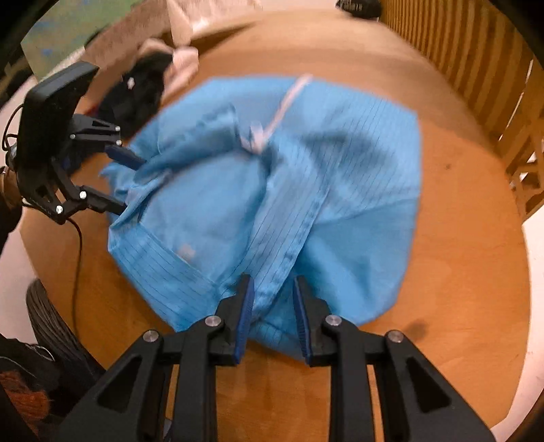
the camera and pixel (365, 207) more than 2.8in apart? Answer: yes
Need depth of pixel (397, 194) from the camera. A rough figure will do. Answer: The depth is 5in.
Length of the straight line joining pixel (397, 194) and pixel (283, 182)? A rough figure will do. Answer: 3in or so.
